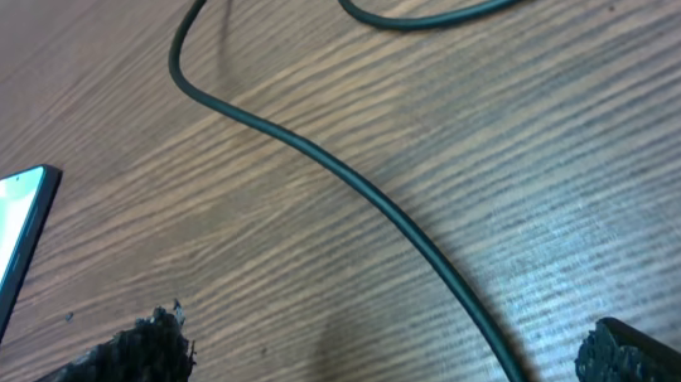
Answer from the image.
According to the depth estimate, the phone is 260 mm from the camera.
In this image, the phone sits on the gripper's left.
